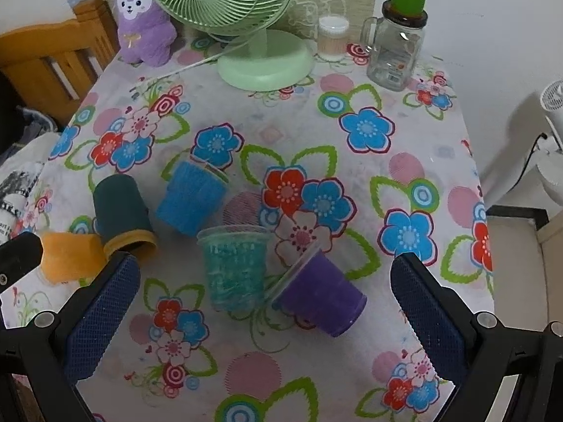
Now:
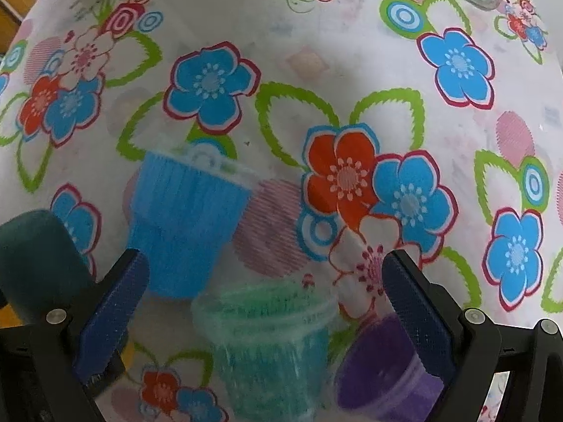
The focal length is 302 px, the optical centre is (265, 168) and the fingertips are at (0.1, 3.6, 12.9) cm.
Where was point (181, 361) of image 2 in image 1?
[184, 292]
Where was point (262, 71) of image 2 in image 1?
[245, 139]
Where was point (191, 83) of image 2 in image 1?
[206, 144]
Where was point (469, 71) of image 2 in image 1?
[373, 132]
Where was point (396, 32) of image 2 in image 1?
[325, 114]
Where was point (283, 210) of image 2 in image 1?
[251, 206]
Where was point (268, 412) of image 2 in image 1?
[229, 290]
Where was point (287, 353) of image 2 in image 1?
[240, 247]
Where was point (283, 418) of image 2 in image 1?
[238, 296]
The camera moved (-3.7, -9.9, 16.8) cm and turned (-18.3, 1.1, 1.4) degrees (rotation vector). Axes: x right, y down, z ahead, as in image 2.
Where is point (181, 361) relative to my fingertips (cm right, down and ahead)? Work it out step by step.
In image 1: (184, 292)
Lens distortion: too large to triangulate
Depth by eye ≈ 17.4 cm
Right of the camera ≈ -5.9 cm
Down from the camera ≈ 13.6 cm
From the fingertips = (right, down, depth) - fingertips = (-5.9, 13.6, 17.4) - (0.1, 3.6, 12.9) = (-6.0, 10.0, 4.5) cm
Would the fingertips close on that exact spot? no
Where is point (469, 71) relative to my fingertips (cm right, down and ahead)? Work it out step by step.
In image 1: (373, 132)
Lens distortion: too large to triangulate
Depth by eye ≈ 21.8 cm
Right of the camera ≈ 18.6 cm
Down from the camera ≈ -8.8 cm
From the fingertips = (right, down, depth) - fingertips = (18.6, -8.8, 21.8) - (0.1, 3.6, 12.9) = (18.5, -12.4, 8.9) cm
Would the fingertips close on that exact spot? no
